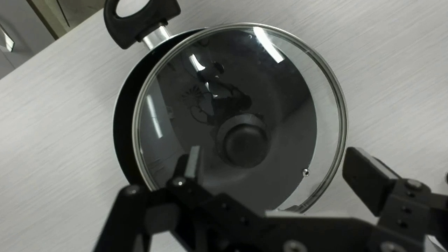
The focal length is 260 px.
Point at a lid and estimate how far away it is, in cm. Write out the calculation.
Pixel: (240, 97)
Opposite edges: (140, 92), (346, 136)
Apparent size = √((346 − 140)² + (136 − 92)²) = 211 px
True size ≈ 23.3 cm
Depth = focal length × true size / apparent size = 260 × 23.3 / 211 = 28.7 cm
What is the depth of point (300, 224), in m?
0.093
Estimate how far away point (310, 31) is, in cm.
39.6
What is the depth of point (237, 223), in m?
0.085
